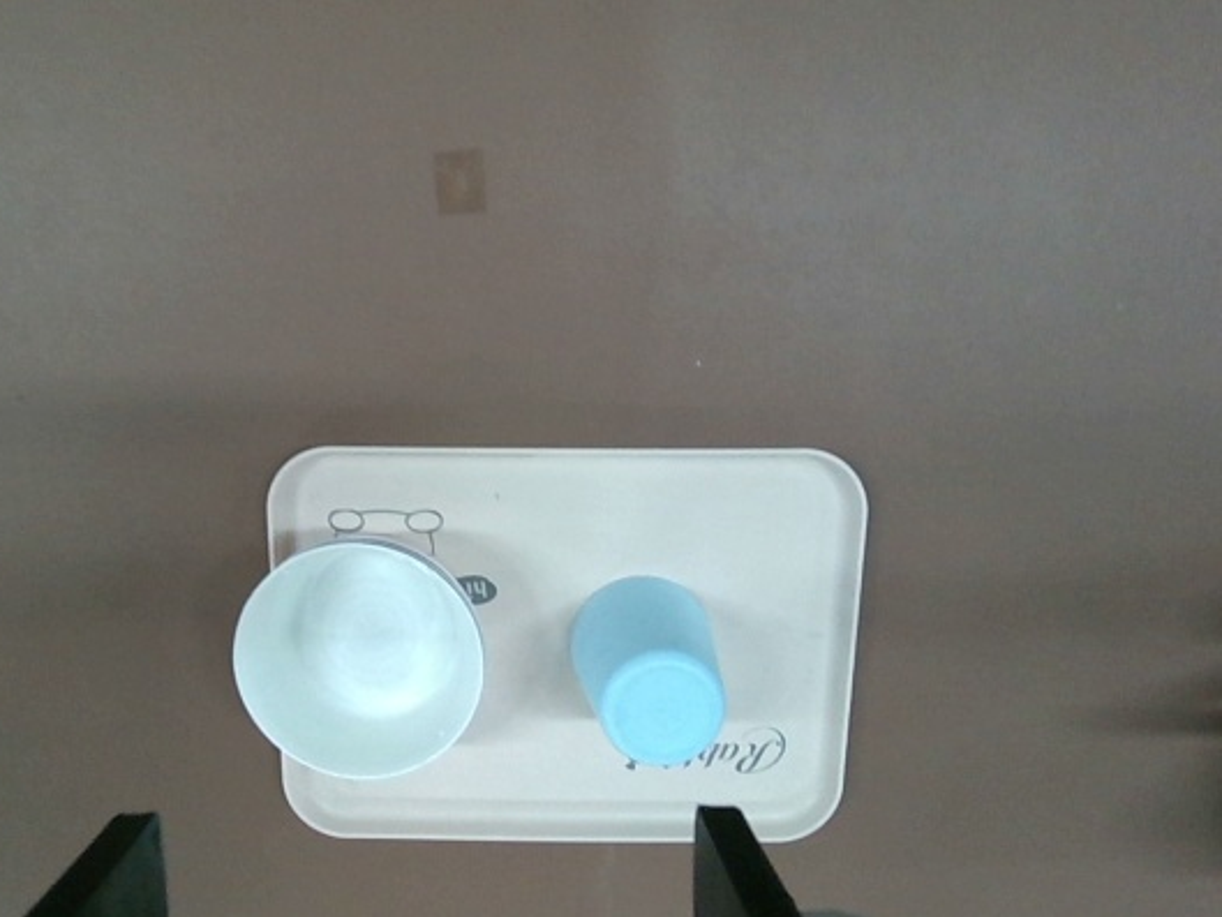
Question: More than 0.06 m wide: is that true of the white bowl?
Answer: Yes

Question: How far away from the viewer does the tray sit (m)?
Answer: 0.47

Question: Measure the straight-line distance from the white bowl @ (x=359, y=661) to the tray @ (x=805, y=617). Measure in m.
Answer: 0.24

